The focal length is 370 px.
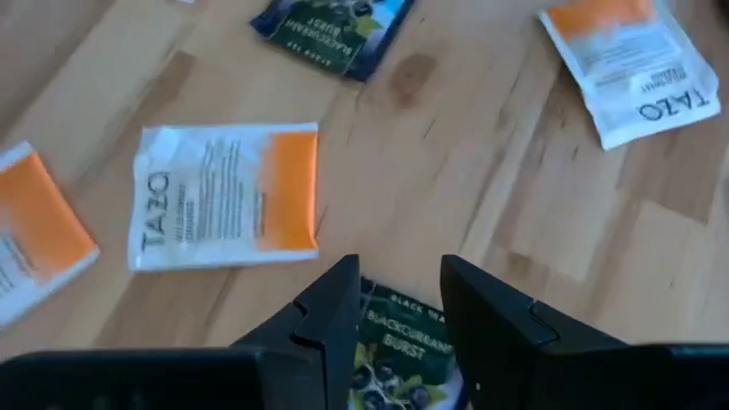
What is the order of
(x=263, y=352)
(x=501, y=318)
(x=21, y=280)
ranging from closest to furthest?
(x=263, y=352) < (x=501, y=318) < (x=21, y=280)

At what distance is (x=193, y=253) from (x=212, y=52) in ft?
0.326

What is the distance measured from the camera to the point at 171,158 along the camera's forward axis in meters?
0.166

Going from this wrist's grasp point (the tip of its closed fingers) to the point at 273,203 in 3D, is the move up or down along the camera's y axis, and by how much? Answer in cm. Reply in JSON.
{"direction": "up", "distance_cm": 2.0}

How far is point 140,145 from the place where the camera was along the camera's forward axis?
0.169 m

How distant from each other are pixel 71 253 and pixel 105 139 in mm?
53

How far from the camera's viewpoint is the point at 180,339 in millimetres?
149

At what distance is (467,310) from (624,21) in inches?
7.56

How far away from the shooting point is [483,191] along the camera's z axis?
0.552 feet

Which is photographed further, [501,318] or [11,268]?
[11,268]

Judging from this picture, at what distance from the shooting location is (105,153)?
0.168 m

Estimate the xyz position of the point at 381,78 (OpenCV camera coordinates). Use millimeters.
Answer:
(5, -63, 181)

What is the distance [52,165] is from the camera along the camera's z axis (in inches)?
6.51

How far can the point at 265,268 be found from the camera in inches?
6.19

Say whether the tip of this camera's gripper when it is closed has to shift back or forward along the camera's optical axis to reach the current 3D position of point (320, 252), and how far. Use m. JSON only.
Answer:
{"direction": "forward", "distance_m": 0.050}

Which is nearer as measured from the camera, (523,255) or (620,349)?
(620,349)

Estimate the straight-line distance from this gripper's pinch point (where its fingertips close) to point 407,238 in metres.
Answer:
0.053

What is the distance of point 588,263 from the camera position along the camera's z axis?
16.1 cm

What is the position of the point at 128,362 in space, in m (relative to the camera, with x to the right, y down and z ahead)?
(-0.023, 0.015, 0.034)

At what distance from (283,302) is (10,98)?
0.533 ft

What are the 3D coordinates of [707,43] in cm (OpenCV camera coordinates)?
(17.5, -8.5, 19.1)

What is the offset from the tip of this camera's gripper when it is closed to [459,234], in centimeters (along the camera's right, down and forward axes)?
(2.9, -0.7, 5.4)

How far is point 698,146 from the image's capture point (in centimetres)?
17.6

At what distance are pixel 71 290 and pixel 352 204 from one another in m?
0.123

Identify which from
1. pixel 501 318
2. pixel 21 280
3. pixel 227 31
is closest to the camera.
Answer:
pixel 501 318

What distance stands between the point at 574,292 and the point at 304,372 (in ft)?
0.486

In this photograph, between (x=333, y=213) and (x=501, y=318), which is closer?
(x=501, y=318)
